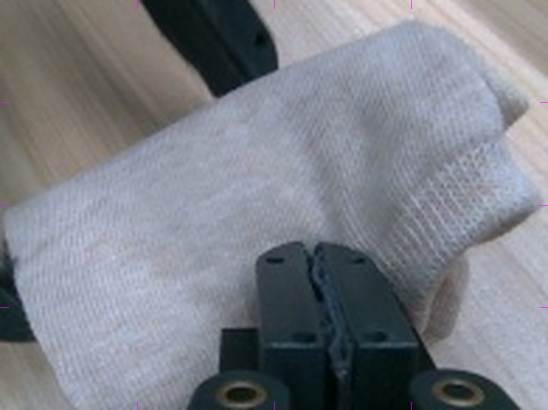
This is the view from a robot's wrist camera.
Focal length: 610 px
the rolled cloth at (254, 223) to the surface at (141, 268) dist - 1.9cm
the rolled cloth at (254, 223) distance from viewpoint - 9.5cm
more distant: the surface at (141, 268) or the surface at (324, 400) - the surface at (141, 268)
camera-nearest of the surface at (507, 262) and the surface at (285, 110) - the surface at (285, 110)
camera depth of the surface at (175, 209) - 9.6cm
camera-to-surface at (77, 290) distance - 9.1cm
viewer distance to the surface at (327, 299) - 7.9cm
